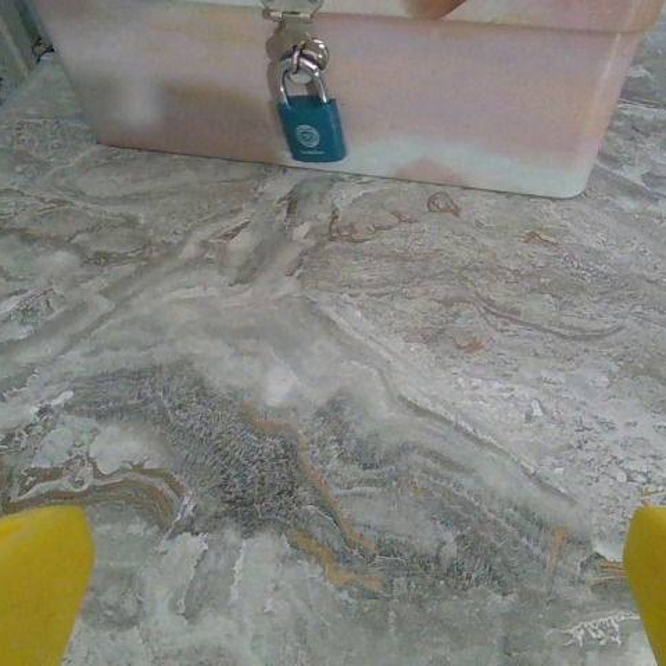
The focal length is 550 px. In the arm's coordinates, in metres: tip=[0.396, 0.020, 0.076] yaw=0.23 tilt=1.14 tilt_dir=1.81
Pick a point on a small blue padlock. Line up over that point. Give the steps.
Small blue padlock: pixel (308, 118)
Going straight down, the gripper lands at: (362, 619)
Gap right in the picture ≈ -0.019 m
Gap up in the picture ≈ 0.175 m
Picture right, in the arm's axes = (cos(yaw), sin(yaw)) = (cos(0.23), sin(0.23)) = (0.974, 0.228)
Picture up, in the arm's axes = (-sin(yaw), cos(yaw)) = (-0.228, 0.974)
Move = gap right · picture right + gap up · picture up = -0.019 · (0.974, 0.228) + 0.175 · (-0.228, 0.974) = (-0.058, 0.166) m
New position = tip + move = (0.396, 0.020) + (-0.058, 0.166) = (0.338, 0.186) m
Distance to move = √((-0.058)² + 0.166²) = 0.176 m
Lined up before the move (within 0.02 m)? 0.176 ≥ 0.02, so no
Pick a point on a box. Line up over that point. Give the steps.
Box: pixel (472, 93)
Going straight down, the gripper lands at: (362, 619)
Gap right in the picture ≈ 0.045 m
Gap up in the picture ≈ 0.170 m
Picture right, in the arm's axes = (cos(yaw), sin(yaw)) = (cos(0.23), sin(0.23)) = (0.974, 0.228)
Picture up, in the arm's axes = (-sin(yaw), cos(yaw)) = (-0.228, 0.974)
Move = gap right · picture right + gap up · picture up = 0.045 · (0.974, 0.228) + 0.170 · (-0.228, 0.974) = (0.005, 0.176) m
New position = tip + move = (0.396, 0.020) + (0.005, 0.176) = (0.401, 0.196) m
Distance to move = √(0.005² + 0.176²) = 0.176 m
Lined up before the move (within 0.02 m)? 0.176 ≥ 0.02, so no
